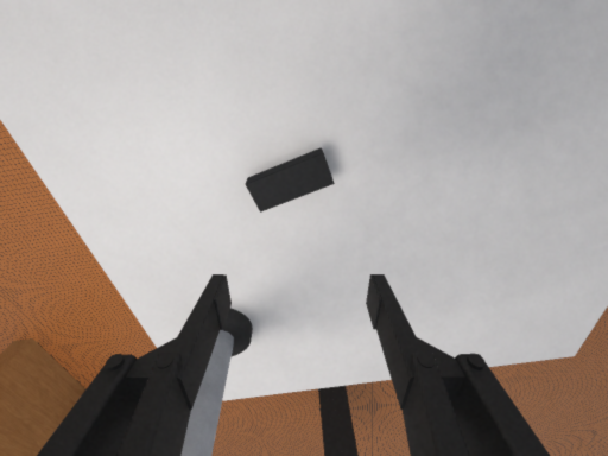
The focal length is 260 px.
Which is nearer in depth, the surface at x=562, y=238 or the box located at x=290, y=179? The nearer one is the box located at x=290, y=179.
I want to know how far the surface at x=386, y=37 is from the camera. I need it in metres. The depth is 0.22 metres.
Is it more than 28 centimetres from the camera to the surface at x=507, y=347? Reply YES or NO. YES
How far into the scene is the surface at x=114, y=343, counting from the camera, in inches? Approximately 62 inches.
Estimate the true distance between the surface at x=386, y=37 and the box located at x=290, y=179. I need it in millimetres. It's about 143 millimetres.
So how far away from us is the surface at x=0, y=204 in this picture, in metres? I'd say 1.10 metres.
